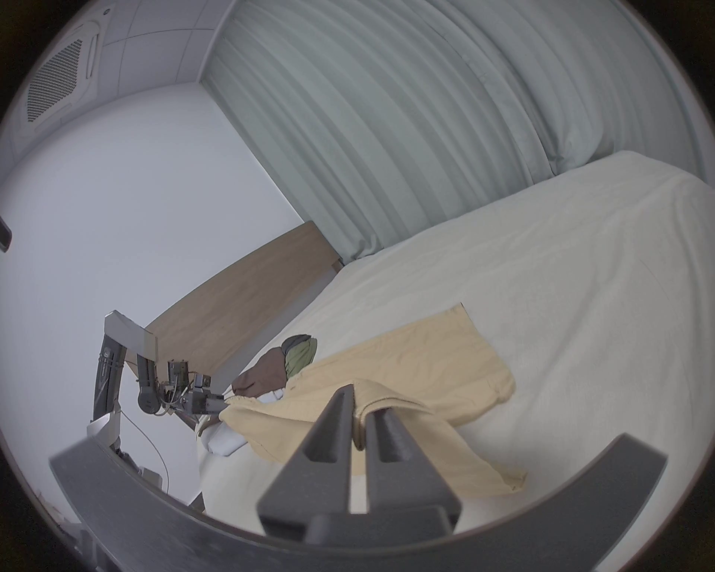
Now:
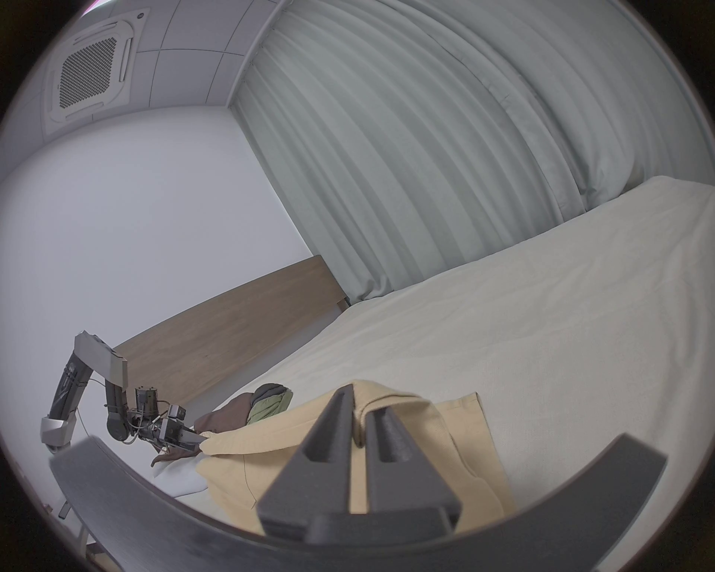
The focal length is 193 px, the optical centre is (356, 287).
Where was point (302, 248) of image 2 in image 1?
[293, 216]
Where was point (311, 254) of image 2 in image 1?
[302, 220]
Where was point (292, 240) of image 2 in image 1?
[281, 209]
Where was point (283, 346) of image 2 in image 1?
[290, 308]
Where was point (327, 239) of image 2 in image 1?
[318, 205]
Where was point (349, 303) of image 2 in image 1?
[342, 263]
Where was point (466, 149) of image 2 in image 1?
[447, 119]
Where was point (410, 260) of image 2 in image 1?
[397, 220]
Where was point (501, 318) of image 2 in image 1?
[475, 260]
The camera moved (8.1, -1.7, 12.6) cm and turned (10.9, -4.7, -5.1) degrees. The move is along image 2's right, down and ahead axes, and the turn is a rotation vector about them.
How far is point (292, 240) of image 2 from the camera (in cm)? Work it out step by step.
In image 1: (281, 209)
Lens distortion: small
Corrected for the turn = (281, 209) rotated by (-10.9, 4.7, 5.1) degrees = (307, 245)
Parallax in x = 307 - 292 = 15 px
Pixels from centre = 307 - 356 = -49 px
Depth = (focal length * move right - pixels from centre * move ahead) / parallax = (193 * 8.1 - (-49) * 12.6) / 15 = (1563.3 - (-617.4)) / 15 = 2180.7 / 15 = 145.4 cm
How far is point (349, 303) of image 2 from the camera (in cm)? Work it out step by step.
In image 1: (342, 263)
Lens distortion: small
Corrected for the turn = (342, 263) rotated by (-10.9, 4.7, 5.1) degrees = (358, 299)
Parallax in x = 358 - 349 = 9 px, too small to triangulate
Depth by eye ~ 148.2 cm
